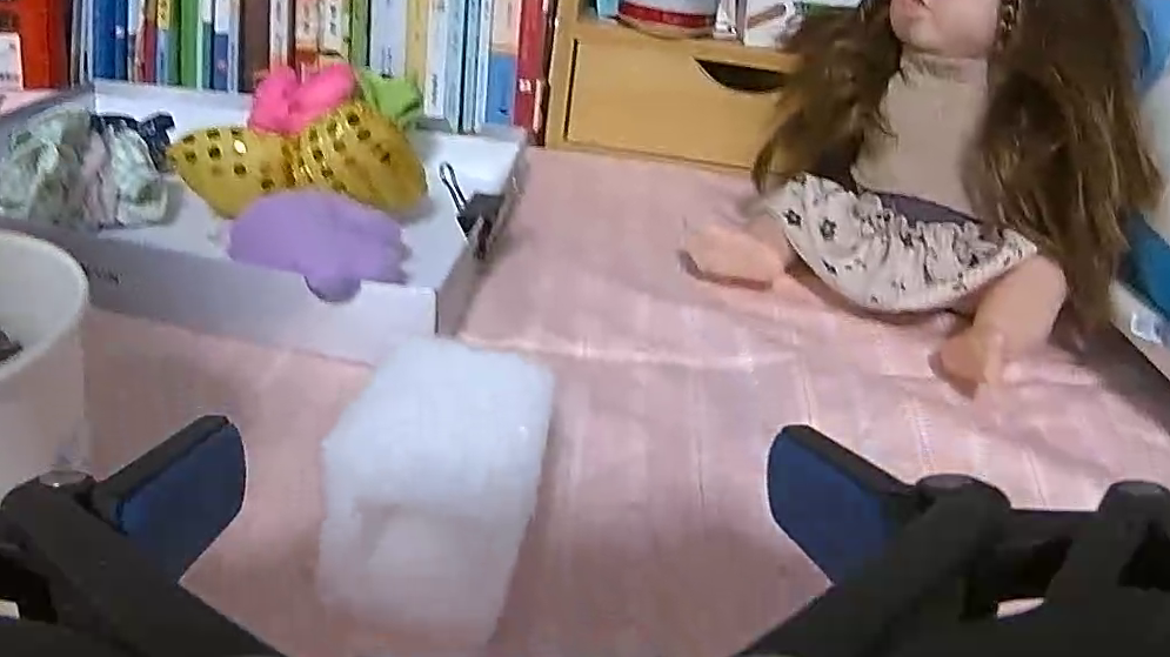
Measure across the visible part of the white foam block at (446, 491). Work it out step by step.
Physical size ~ 4.8 cm
Endpoints: (322, 468), (535, 508)
Apparent size = sqrt((535 - 322)**2 + (508 - 468)**2) = 217 px
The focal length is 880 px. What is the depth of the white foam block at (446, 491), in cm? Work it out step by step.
Depth = focal length * physical size / apparent size = 880 * 4.8 / 217 = 19.5 cm
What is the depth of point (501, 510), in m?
0.183
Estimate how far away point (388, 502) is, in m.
0.184
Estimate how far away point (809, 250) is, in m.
0.398
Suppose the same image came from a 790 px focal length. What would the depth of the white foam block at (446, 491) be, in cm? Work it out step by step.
Depth = focal length * physical size / apparent size = 790 * 4.8 / 217 = 17.5 cm
